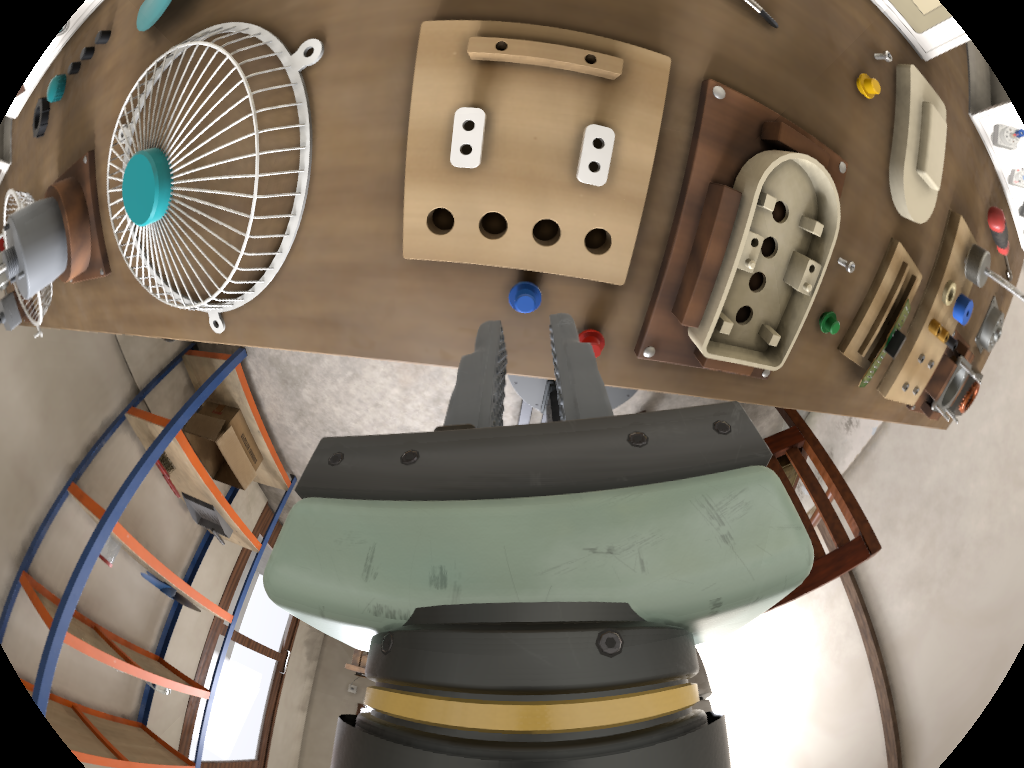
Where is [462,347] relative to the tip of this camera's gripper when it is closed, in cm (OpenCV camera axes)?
(-4.0, -0.2, 6.7)

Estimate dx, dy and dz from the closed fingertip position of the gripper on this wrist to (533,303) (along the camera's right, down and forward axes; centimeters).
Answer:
(0.5, -2.2, 2.9)

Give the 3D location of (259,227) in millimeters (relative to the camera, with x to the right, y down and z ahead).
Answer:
(-171, -106, 173)

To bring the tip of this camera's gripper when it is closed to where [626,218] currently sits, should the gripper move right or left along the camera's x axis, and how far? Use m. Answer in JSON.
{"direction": "right", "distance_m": 0.053}

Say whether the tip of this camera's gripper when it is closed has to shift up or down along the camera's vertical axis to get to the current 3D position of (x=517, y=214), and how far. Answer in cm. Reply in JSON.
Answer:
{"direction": "up", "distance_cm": 6.4}

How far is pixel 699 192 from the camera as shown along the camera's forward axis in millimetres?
152

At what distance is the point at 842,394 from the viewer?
9.62 inches

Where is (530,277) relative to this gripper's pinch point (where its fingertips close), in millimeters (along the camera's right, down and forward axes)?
(4, -41, 37)

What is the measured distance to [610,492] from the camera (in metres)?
0.061

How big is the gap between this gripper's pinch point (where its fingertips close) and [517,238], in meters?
0.054

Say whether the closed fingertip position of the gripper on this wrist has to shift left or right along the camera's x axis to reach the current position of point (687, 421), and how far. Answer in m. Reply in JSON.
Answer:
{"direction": "right", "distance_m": 0.032}

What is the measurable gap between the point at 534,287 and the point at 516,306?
0.052ft

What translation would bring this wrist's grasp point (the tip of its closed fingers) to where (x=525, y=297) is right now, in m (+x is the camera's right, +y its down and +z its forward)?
(0.000, -0.025, 0.027)

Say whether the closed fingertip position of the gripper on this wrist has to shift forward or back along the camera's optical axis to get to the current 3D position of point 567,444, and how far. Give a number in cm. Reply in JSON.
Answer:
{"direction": "back", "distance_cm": 9.0}

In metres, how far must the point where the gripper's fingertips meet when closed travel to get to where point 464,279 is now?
0.066

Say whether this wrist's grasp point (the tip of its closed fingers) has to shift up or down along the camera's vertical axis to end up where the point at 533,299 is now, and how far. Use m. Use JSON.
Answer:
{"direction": "up", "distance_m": 0.025}

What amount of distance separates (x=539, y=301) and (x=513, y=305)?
16mm

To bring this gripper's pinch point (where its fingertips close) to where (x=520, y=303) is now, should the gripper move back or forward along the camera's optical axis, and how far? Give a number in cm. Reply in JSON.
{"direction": "forward", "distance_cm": 2.9}

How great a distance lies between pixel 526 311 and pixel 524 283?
1.7 cm

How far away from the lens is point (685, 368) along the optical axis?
0.768ft
